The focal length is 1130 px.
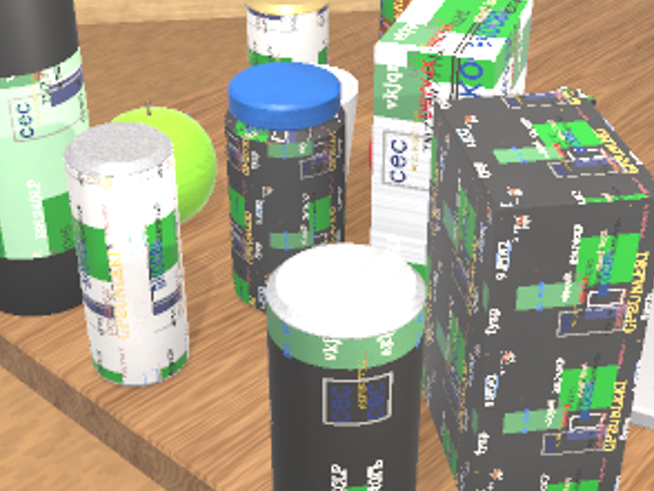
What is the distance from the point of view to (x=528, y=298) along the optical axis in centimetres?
45.3

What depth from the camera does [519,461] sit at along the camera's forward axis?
0.500 m

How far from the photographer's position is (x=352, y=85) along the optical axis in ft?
2.252

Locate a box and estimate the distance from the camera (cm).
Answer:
(534, 298), 45.4 cm

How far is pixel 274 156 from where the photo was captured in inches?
23.15

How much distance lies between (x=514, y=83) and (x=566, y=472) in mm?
218

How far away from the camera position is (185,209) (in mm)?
705

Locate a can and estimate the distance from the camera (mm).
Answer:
(130, 252), 546 mm

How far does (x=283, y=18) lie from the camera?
2.303ft

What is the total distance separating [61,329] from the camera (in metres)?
0.638

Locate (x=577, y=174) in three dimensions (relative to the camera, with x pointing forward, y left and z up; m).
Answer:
(0.450, -0.099, 0.028)

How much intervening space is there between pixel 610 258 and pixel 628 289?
0.061 feet

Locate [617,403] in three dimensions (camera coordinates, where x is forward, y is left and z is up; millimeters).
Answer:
(491, -125, -68)

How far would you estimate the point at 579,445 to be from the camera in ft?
1.643
